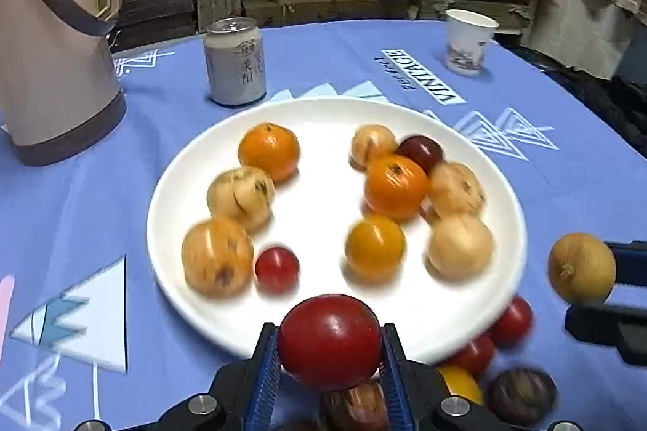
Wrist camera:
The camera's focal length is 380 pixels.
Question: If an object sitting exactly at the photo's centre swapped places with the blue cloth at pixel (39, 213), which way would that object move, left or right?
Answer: left

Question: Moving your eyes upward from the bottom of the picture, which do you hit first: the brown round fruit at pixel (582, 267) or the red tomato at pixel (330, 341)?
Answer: the red tomato

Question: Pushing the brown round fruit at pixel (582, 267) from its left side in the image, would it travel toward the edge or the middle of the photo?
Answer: the edge

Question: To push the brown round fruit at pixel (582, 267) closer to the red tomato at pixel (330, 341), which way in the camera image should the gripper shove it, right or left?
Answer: left

